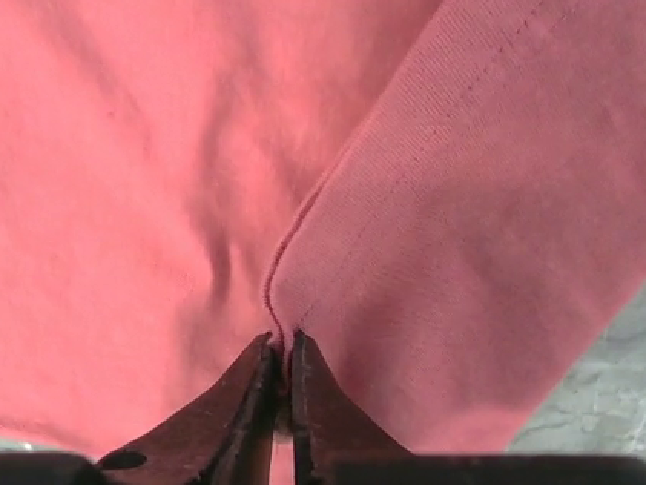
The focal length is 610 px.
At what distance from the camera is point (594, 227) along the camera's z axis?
0.484 feet

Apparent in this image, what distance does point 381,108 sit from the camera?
13.2 cm

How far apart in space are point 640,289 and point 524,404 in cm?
4.4

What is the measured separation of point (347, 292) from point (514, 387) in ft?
0.19

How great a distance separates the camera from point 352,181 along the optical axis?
5.45 inches

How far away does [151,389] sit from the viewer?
169 mm

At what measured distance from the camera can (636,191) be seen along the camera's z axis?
5.67 inches

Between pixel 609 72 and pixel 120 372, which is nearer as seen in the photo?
pixel 609 72

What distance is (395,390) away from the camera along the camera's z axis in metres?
0.16

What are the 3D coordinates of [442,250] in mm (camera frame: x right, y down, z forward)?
(29, 2, 147)

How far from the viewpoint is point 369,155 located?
0.448 feet

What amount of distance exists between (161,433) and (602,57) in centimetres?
11.7

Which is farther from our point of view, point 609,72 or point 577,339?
point 577,339

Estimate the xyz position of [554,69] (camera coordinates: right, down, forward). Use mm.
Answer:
(50, -37, 133)

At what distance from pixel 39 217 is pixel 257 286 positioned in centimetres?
5.6

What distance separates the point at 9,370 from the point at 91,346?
1.04 inches

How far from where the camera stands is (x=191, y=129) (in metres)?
0.14

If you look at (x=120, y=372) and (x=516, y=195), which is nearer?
(x=516, y=195)

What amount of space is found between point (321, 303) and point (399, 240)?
0.080 ft

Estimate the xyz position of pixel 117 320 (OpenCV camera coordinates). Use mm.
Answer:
(-55, 21, 159)

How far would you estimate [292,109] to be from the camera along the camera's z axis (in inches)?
5.37
